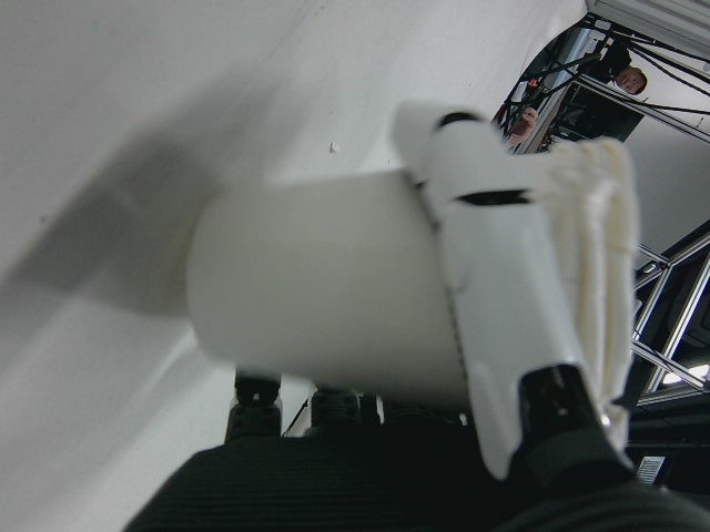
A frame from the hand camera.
the depth at the point at 575,362?
A: 1.6in B: 0.8in C: 6.6in D: 3.2in
Answer: D: 3.2in
Find the distance between the point at 51,433 and the camera.
A: 6.8in B: 11.1in C: 18.3in
Answer: A: 6.8in
Compare the depth of the point at 557,253 and the point at 204,305. Which is farther?
A: the point at 557,253 B: the point at 204,305
Answer: B: the point at 204,305
What is the true 3D distance from the point at 557,253 to the point at 391,43?
A: 3.9in B: 12.9in C: 7.1in
Answer: C: 7.1in
